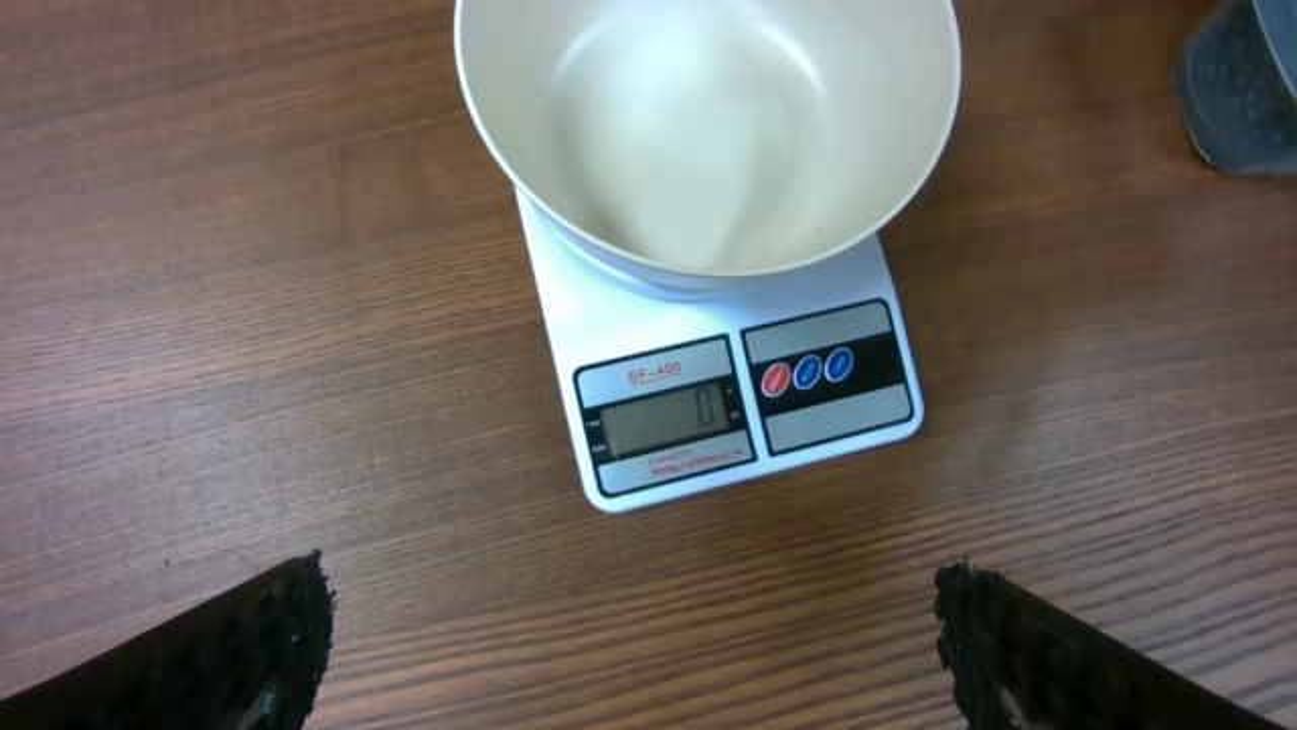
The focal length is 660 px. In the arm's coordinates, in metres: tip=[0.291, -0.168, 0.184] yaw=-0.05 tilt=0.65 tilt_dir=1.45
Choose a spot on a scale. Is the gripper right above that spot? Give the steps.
Scale: pixel (744, 384)
Where the gripper would land: (621, 531)
Error right in the picture: about 0.050 m
Error up in the picture: about 0.062 m
Picture right, in the arm's axes = (cos(yaw), sin(yaw)) = (cos(-0.05), sin(-0.05)) = (0.999, -0.050)
Picture up, in the arm's axes = (-sin(yaw), cos(yaw)) = (0.050, 0.999)
Move = error right * picture right + error up * picture up = 0.050 * (0.999, -0.050) + 0.062 * (0.050, 0.999) = (0.053, 0.059) m
New position = tip + move = (0.291, -0.168) + (0.053, 0.059) = (0.344, -0.109) m
Length of the move = sqrt(0.053^2 + 0.059^2) = 0.079 m
Lined up (within 0.02 m)? 0.079 >= 0.02, so no
